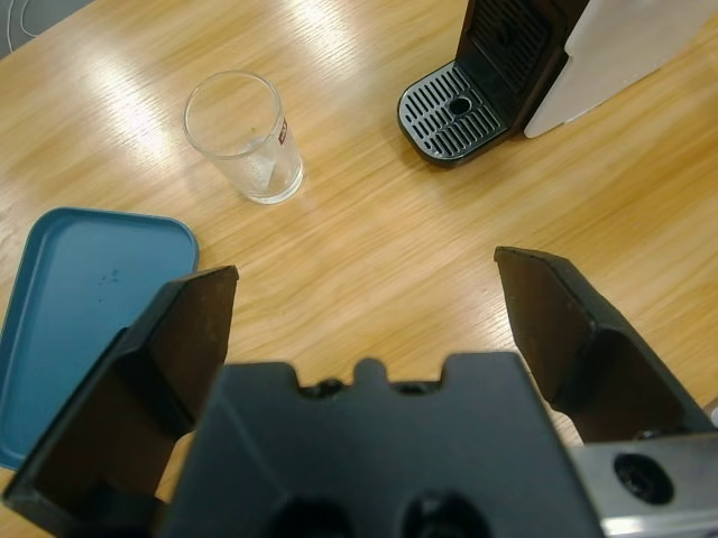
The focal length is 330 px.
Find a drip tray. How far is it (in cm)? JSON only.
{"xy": [447, 118], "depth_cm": 29.4}
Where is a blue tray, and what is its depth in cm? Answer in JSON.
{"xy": [93, 266], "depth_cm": 31.1}
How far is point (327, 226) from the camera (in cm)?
30.7
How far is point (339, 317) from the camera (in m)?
0.293
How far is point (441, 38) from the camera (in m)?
0.334
